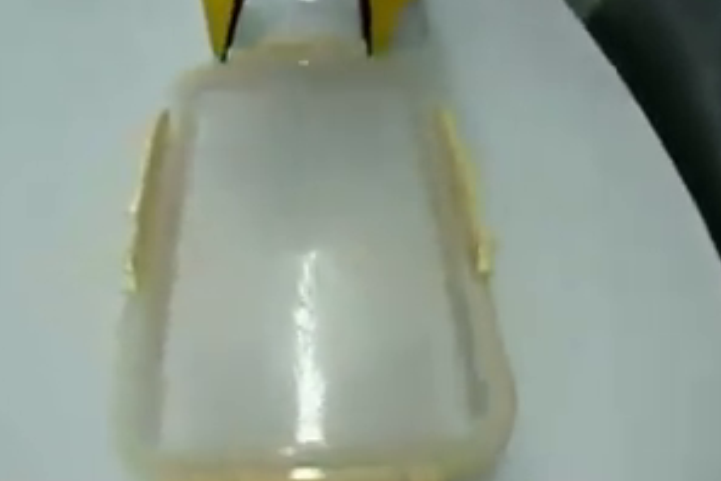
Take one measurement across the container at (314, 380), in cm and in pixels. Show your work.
Real size ~ 11.9 cm
Edge pixels: (121, 324), (487, 290)
Size in pixels = sqrt((487 - 121)**2 + (324 - 290)**2) = 368 px
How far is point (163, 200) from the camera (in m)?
0.18
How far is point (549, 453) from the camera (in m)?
0.13
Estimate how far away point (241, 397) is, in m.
0.14
